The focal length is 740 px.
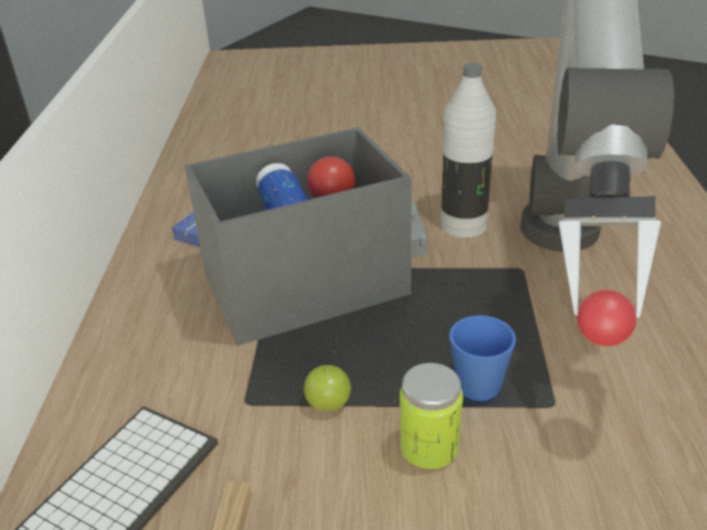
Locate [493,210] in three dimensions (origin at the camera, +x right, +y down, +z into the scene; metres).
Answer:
(0.272, -0.107, 1.438)

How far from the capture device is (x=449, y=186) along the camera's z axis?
4.328 feet

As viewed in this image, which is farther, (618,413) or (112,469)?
(618,413)

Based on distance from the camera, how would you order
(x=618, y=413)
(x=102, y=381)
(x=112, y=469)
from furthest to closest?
1. (x=102, y=381)
2. (x=618, y=413)
3. (x=112, y=469)

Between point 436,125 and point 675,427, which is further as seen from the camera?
point 436,125

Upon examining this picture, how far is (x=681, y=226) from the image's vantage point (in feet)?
4.478

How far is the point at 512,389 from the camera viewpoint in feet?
3.423

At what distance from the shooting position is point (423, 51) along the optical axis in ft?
7.158

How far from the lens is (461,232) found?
1.359 metres

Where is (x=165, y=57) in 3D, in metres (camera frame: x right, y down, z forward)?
(-0.450, -0.494, 1.762)

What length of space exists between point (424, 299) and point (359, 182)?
0.243 m

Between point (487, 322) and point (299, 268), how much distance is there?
0.949 ft

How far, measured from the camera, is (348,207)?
1086 mm

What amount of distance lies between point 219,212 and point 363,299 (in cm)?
28.2

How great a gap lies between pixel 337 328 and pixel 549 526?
1.464 feet

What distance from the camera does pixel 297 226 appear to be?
106.9 cm

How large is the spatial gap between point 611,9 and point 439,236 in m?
0.531

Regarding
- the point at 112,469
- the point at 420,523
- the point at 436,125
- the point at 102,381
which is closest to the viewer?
the point at 420,523

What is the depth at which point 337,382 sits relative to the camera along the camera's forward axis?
0.993 metres

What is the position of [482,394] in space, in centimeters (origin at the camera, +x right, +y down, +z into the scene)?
(17.8, 17.9, 101.8)

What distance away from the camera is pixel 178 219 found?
145.7 centimetres

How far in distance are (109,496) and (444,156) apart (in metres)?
0.772

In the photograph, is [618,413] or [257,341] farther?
[257,341]
